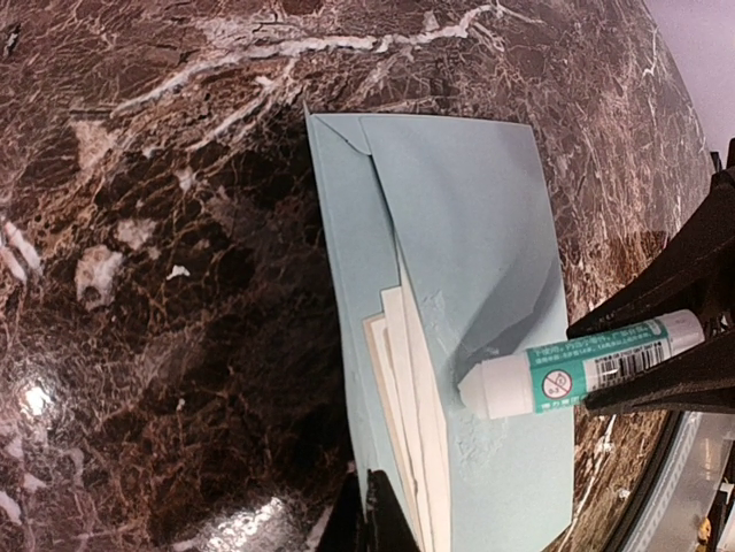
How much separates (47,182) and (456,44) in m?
0.162

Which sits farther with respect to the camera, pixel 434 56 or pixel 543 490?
pixel 543 490

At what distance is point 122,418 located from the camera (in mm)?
88

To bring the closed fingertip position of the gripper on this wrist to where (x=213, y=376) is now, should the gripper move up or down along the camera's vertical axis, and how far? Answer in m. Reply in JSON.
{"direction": "up", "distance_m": 0.027}

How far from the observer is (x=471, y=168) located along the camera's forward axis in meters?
0.144

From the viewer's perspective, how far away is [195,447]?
0.096m

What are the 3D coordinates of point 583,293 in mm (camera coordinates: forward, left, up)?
(180, -116, -8)

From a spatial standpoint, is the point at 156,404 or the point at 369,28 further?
the point at 369,28

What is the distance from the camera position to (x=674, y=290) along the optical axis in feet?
0.310

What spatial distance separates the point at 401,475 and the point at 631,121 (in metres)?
0.287

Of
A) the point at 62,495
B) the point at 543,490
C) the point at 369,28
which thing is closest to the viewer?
the point at 62,495

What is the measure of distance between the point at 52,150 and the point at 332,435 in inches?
4.60

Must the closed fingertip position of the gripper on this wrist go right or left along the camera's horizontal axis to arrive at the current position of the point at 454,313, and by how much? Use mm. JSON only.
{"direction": "right", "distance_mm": 31}

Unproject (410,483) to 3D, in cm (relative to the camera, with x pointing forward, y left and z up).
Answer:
(12.5, -1.8, -7.2)

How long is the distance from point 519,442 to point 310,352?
0.343 ft

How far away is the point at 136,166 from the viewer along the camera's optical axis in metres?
0.092

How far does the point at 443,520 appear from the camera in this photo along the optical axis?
131mm

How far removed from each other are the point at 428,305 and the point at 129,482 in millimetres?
109

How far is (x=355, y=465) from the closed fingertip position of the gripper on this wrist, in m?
0.026

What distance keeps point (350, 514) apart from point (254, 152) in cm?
9.6

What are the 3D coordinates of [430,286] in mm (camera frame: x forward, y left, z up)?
(131, -24, -3)

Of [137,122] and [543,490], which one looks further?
[543,490]

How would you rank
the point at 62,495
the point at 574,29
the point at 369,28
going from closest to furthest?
the point at 62,495, the point at 369,28, the point at 574,29

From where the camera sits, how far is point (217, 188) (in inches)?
4.04

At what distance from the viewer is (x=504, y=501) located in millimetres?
147

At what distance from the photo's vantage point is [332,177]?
0.118m

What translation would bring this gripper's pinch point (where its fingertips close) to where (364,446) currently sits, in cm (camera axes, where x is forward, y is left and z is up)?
(2.6, 0.0, 0.0)
